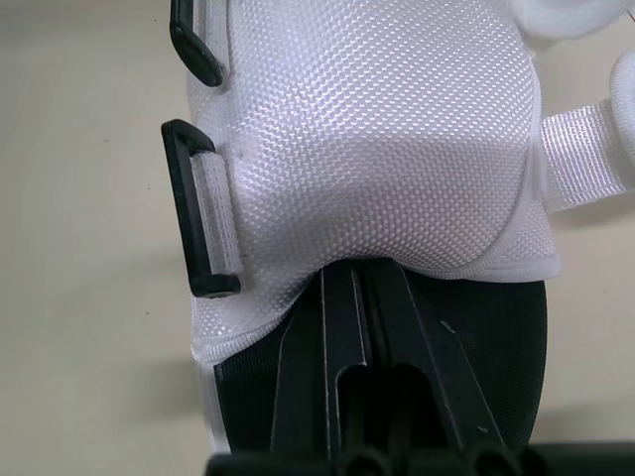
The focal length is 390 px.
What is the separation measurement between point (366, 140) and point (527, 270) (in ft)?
0.19

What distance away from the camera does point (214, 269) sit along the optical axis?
71mm

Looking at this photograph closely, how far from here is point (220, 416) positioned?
3.57 inches

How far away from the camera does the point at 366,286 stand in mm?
76

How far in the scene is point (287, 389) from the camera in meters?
0.06

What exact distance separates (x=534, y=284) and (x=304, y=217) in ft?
0.23

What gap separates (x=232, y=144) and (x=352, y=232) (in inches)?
1.23

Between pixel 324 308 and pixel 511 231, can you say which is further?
pixel 511 231

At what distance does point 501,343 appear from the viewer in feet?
0.33

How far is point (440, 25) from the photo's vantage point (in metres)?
0.09

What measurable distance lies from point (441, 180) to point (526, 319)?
0.05 meters

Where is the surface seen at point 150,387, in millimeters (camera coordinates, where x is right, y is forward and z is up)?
(-45, 102, -39)

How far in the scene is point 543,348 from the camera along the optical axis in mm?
105

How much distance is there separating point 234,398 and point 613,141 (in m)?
0.11

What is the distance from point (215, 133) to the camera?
0.275ft

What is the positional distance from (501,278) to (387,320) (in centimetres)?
4.9

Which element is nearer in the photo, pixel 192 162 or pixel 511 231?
pixel 192 162

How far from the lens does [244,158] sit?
80 mm

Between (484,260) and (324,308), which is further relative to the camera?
(484,260)

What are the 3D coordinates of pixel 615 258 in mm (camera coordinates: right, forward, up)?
(104, 134, -7)

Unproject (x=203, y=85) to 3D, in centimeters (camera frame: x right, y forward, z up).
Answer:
(-2.7, 8.9, 3.6)
